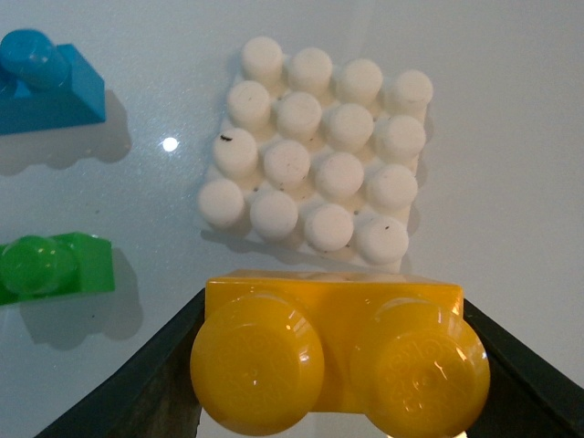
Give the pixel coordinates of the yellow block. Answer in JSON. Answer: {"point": [332, 350]}
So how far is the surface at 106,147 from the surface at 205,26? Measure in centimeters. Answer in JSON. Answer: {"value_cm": 10.8}
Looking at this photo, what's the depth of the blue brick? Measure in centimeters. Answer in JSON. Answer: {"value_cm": 18.9}
